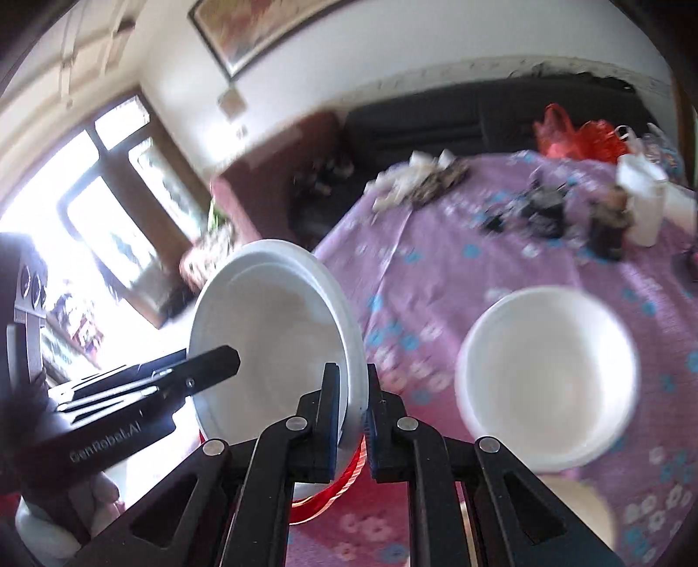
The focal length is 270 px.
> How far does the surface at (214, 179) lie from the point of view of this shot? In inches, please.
42.7 in, roughly.
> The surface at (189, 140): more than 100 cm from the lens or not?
Yep
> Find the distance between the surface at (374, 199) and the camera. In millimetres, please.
That's 527 mm.
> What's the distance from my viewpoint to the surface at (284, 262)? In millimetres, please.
The depth is 129 mm.
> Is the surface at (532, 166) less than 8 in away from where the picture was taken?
Nope
